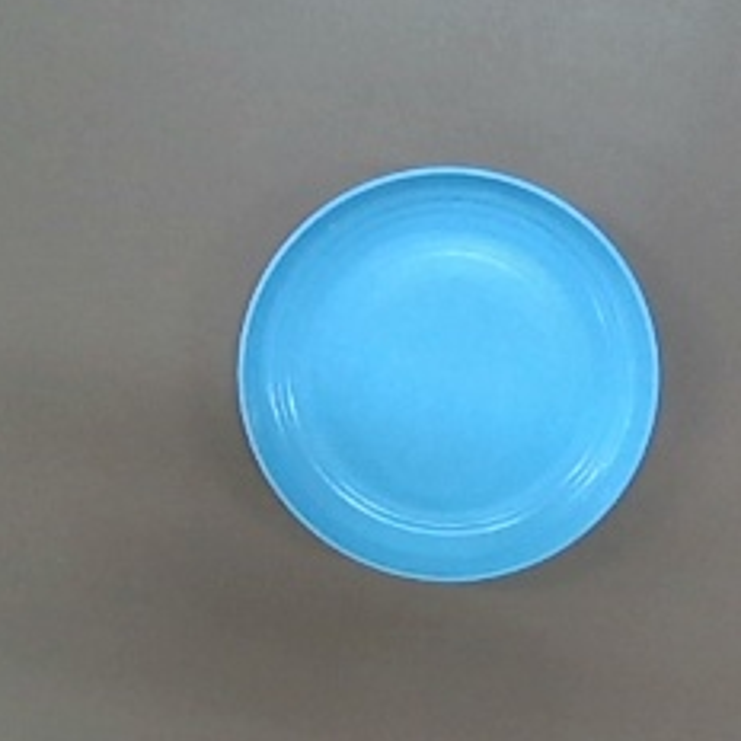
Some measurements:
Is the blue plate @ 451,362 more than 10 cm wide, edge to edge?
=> yes
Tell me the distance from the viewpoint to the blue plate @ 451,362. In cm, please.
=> about 59.6 cm
